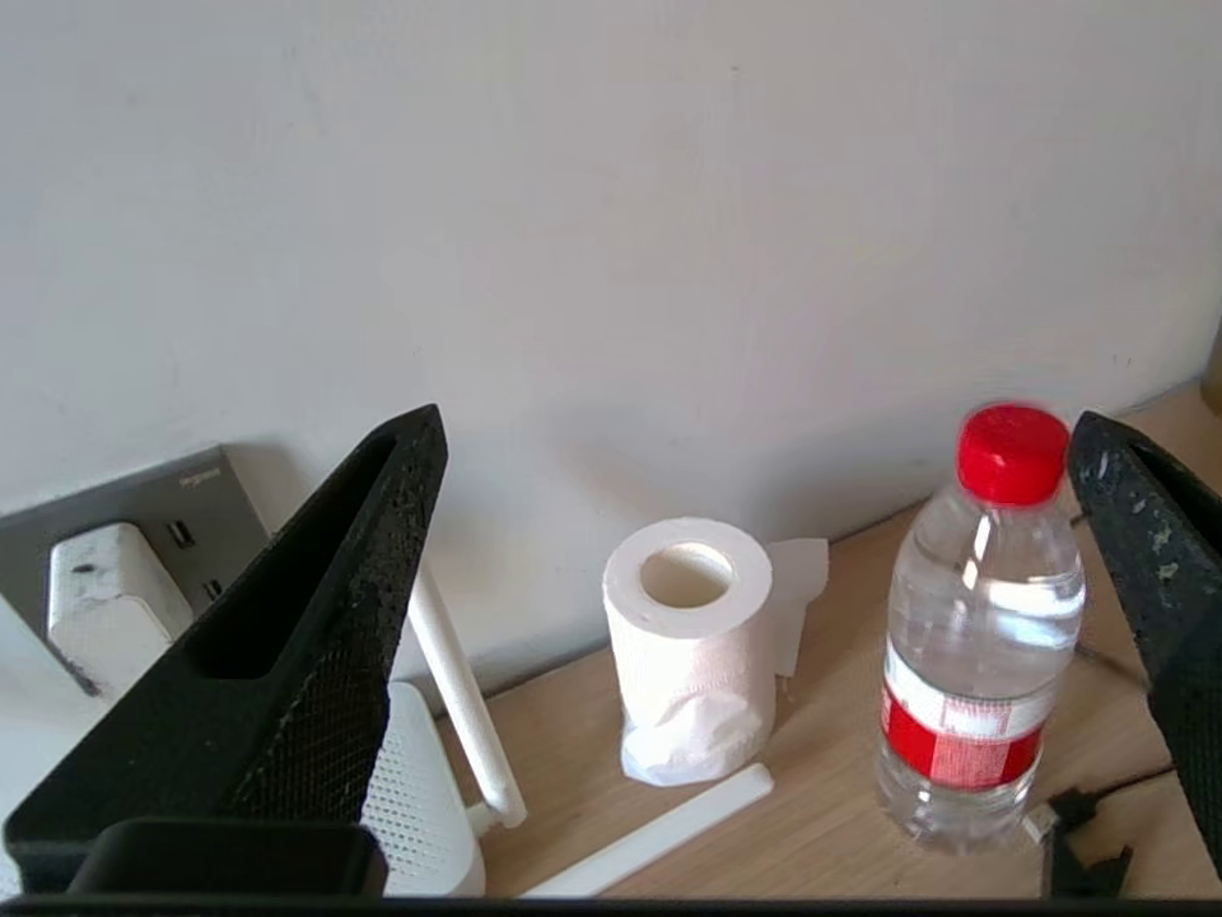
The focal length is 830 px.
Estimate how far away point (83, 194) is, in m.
0.272
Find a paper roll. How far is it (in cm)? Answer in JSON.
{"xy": [696, 606], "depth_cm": 35.7}
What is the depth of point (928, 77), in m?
0.404
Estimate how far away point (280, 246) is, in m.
0.307
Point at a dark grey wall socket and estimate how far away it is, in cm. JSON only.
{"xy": [182, 498], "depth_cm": 33.2}
